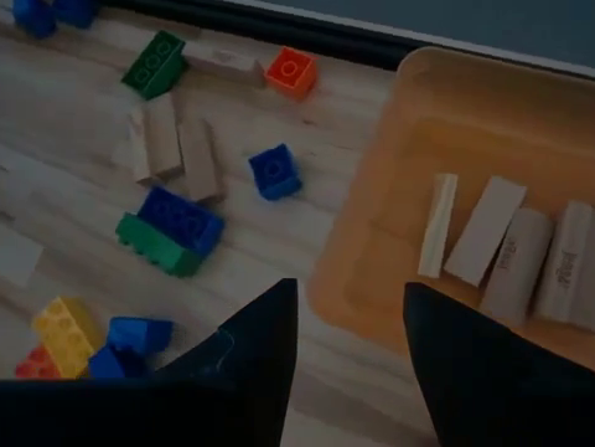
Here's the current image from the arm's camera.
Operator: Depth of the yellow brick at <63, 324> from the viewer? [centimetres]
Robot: 31.6 centimetres.
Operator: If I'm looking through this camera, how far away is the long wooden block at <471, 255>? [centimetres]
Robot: 26.5 centimetres.
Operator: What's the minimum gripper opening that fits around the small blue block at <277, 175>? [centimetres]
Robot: 3.4 centimetres.
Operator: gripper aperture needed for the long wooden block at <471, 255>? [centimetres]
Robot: 2.4 centimetres.
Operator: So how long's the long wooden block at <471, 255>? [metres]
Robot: 0.074 metres.
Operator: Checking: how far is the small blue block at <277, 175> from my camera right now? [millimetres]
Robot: 308 millimetres.
